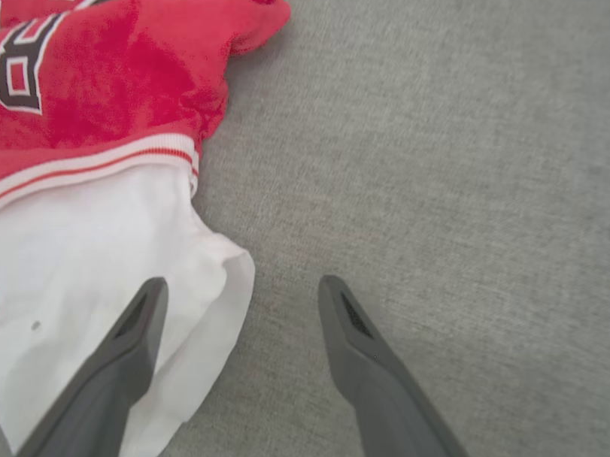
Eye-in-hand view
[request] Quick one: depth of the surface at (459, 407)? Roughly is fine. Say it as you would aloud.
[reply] fourteen centimetres
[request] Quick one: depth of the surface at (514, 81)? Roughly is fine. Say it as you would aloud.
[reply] seventeen centimetres
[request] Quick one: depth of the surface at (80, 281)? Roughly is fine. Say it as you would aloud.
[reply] eleven centimetres
